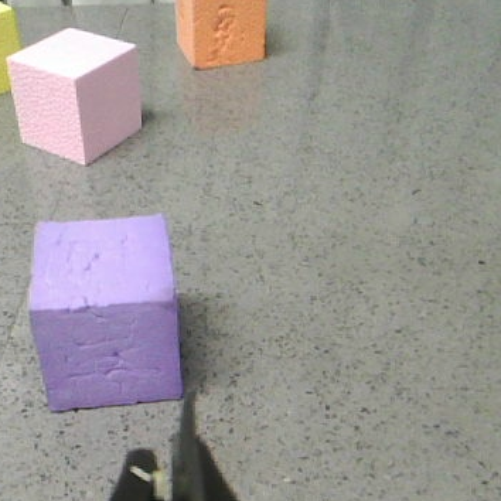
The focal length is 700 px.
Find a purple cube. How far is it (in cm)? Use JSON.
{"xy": [106, 312], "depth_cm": 27.1}
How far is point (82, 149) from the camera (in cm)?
45.6
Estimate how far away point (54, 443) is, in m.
0.292
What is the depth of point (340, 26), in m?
0.621
